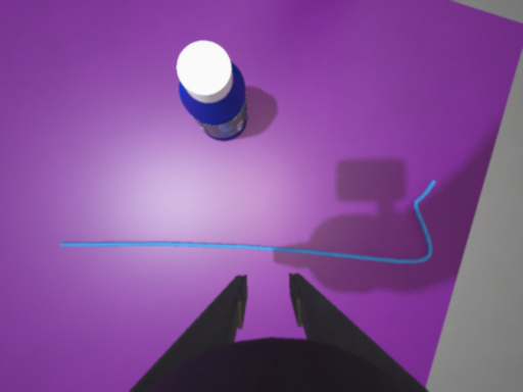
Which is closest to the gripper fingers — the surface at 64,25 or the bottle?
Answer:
bottle
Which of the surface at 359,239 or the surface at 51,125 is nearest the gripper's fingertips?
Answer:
surface at 359,239
